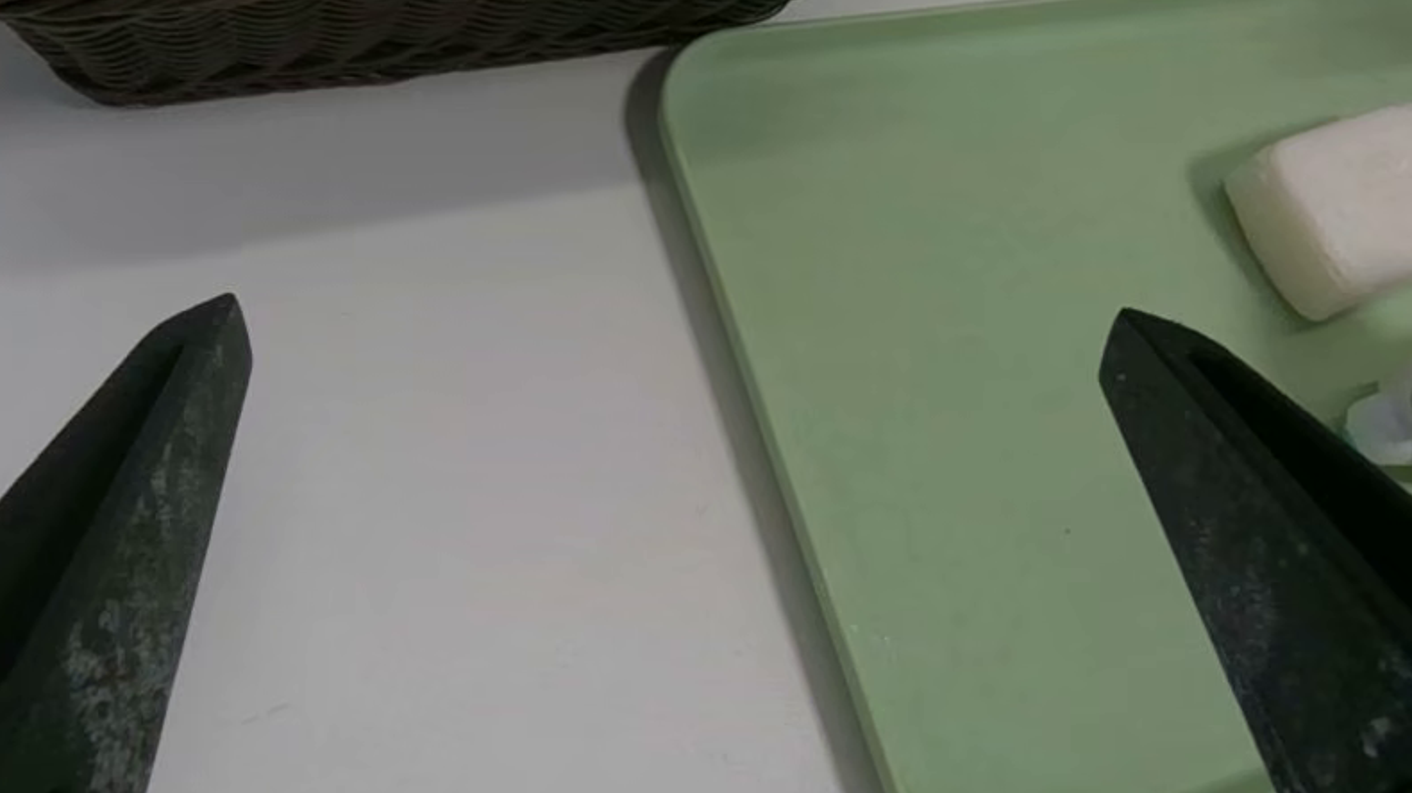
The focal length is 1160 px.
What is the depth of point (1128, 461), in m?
0.355
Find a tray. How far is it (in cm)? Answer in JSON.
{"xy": [953, 165], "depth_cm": 38.7}
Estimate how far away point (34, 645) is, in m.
0.077
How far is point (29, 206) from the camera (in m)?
0.318
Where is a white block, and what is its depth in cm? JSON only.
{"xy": [1366, 200], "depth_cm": 38.1}
